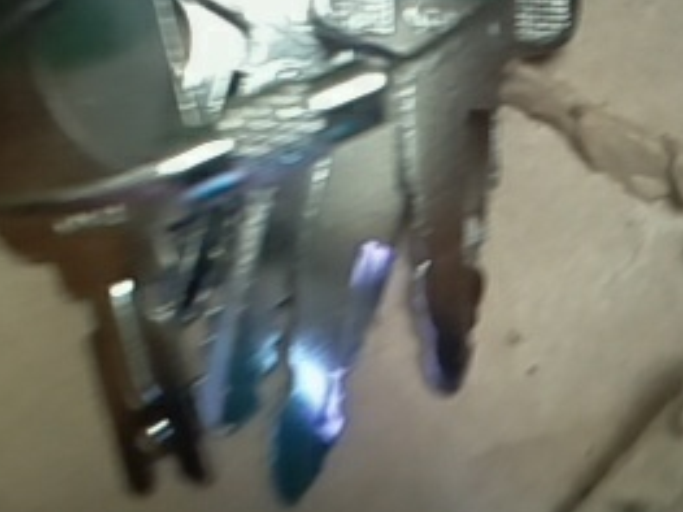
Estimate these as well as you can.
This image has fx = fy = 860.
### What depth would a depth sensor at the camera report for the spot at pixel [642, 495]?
3.1 inches.

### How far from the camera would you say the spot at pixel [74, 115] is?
3.2 inches.

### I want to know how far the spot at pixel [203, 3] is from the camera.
3.3 inches.

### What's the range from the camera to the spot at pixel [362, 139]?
3.3 inches.

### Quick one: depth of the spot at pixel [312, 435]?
3.3 inches.

